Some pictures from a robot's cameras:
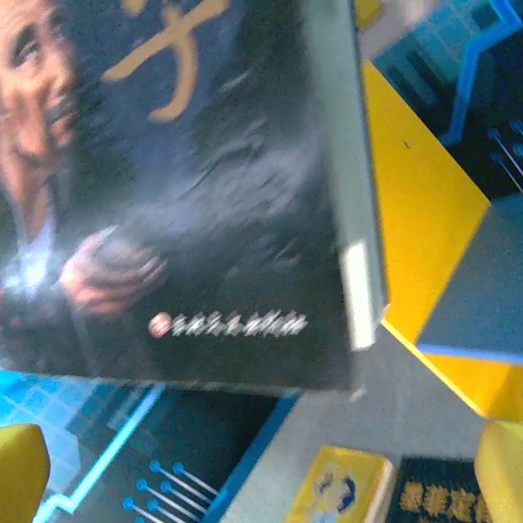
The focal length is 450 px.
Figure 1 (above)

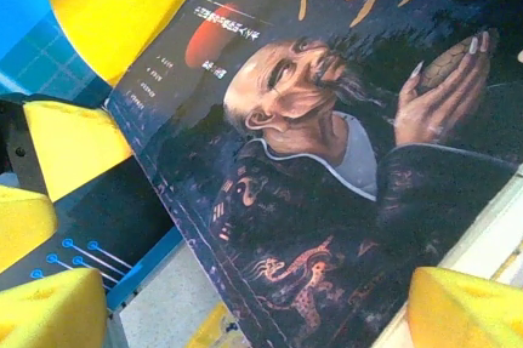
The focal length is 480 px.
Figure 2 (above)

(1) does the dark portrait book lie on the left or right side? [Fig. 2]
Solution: right
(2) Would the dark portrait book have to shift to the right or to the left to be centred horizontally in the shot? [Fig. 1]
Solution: right
